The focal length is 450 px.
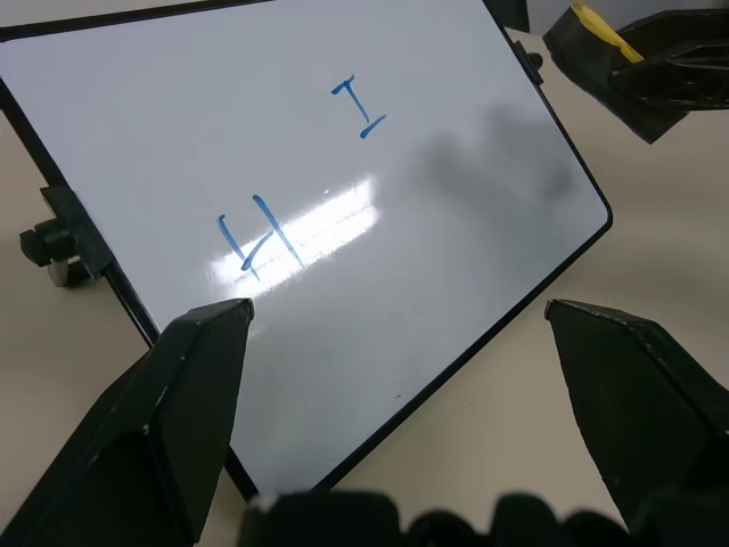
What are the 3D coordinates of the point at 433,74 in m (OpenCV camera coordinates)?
(0.039, -0.113, 0.250)

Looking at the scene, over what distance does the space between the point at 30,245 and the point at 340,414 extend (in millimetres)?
123

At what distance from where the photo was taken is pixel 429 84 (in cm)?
24.7

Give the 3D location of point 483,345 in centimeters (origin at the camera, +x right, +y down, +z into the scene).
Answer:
(5.8, 3.4, 21.9)

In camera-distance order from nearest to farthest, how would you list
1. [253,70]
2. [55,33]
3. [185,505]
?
[185,505], [55,33], [253,70]

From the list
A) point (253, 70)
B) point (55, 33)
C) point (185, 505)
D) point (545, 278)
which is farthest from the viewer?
point (545, 278)

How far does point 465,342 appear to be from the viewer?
21.4 centimetres

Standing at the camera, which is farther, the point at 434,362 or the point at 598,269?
the point at 598,269

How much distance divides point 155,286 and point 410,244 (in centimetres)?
11.2

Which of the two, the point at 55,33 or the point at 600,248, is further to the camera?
the point at 600,248

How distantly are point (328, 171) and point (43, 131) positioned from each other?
0.107m

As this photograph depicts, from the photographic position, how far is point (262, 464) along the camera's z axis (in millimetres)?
160

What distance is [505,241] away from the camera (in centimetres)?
24.3

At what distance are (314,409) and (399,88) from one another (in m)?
0.167

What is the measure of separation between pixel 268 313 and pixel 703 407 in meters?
0.141

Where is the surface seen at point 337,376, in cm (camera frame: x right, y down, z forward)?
(-1.1, 4.0, 18.1)

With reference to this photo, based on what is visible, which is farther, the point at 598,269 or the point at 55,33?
the point at 598,269

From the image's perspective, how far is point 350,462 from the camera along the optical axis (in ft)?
0.573

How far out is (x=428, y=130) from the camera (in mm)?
237

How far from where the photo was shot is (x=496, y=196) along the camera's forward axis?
24.8 cm

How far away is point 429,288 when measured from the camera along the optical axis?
0.212 metres

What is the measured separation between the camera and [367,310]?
7.66 inches

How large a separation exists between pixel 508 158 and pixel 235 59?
15.7 cm
